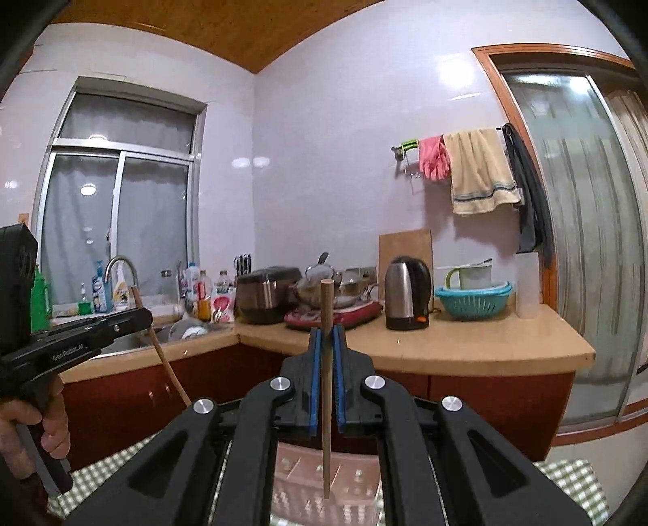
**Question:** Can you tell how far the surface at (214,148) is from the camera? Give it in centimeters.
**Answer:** 147.3 centimeters

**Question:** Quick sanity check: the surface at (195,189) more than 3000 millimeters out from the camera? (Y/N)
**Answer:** N

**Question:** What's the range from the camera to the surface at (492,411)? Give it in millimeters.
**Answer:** 409 millimeters

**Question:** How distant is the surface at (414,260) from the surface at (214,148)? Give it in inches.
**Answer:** 60.9 inches

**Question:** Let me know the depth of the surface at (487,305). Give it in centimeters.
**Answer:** 66.6 centimeters

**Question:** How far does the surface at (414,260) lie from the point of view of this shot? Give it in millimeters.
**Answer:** 731 millimeters

